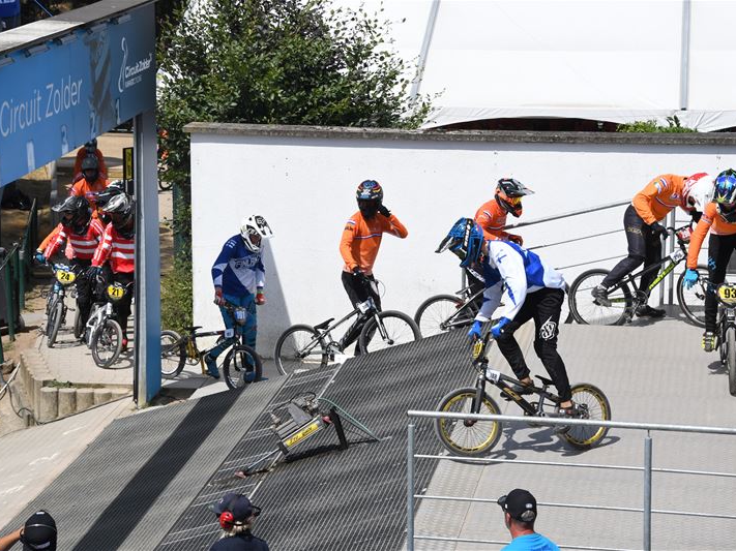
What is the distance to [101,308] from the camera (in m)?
26.0

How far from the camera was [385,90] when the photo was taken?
2950 cm

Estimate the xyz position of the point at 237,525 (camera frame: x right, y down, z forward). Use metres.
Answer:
(-0.75, 1.44, 13.12)

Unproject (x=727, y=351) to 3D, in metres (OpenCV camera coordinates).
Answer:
(3.21, 0.68, 20.45)

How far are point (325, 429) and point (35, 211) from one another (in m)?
16.3

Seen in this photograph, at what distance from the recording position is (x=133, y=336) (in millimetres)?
28615

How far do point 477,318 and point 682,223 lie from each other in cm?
791

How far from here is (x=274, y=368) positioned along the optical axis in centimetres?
2626

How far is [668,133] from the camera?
26.0m

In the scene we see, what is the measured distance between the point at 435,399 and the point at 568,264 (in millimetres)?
6324

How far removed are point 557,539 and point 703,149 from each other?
11.2m

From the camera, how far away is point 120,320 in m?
26.7

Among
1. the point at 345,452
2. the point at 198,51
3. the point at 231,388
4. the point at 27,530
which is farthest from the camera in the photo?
the point at 198,51

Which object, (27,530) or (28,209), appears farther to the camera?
(28,209)

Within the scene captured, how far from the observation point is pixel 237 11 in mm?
29350

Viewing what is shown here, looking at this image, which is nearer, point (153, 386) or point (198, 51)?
point (153, 386)

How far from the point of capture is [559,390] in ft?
58.1

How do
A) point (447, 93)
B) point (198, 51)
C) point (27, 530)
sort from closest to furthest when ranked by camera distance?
point (27, 530), point (198, 51), point (447, 93)

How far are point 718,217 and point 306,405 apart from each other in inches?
157

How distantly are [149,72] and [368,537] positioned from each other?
9.74 meters

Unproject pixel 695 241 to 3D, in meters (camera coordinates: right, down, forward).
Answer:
(2.88, -0.30, 20.17)

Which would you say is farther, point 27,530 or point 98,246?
point 98,246

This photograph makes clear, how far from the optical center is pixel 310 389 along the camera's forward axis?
2266cm
